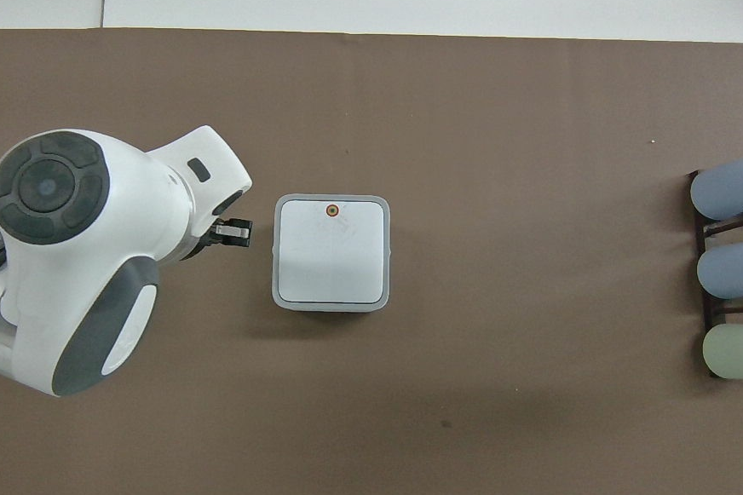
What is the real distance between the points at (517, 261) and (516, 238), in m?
0.04
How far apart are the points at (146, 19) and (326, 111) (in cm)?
32.5
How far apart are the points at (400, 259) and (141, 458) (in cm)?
47.4
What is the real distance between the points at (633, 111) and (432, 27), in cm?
34.4
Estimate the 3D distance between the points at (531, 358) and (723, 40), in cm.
60.2
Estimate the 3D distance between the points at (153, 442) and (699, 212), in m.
0.88
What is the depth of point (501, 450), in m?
0.85
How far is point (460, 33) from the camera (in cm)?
93.5
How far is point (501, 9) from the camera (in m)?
0.94
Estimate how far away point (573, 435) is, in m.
0.85
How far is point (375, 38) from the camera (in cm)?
93.2
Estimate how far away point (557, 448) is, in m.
0.85
